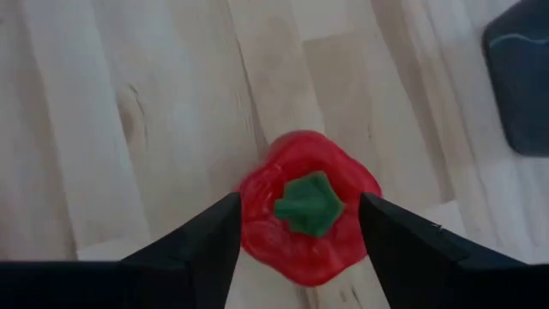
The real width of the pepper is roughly 2.4 inches.
